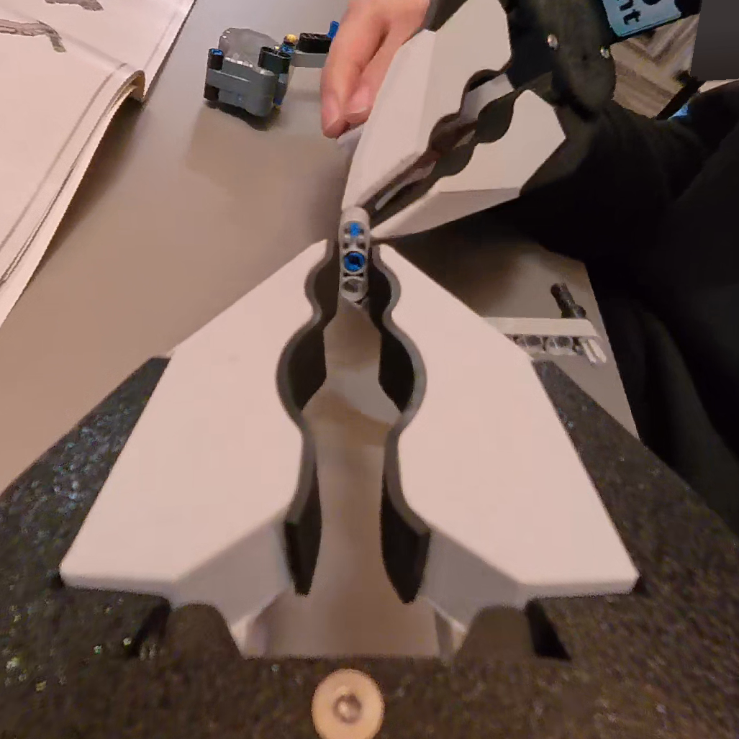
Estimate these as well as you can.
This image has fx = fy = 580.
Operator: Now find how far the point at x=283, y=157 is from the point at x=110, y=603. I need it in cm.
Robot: 26.3 cm
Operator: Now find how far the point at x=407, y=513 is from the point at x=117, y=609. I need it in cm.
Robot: 3.4 cm
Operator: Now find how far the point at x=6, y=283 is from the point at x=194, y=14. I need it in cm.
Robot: 22.8 cm
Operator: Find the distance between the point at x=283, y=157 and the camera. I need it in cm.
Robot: 28.8 cm
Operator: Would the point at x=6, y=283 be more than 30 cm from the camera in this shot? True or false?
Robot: False
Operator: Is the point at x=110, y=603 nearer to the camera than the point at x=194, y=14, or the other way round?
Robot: The point at x=110, y=603
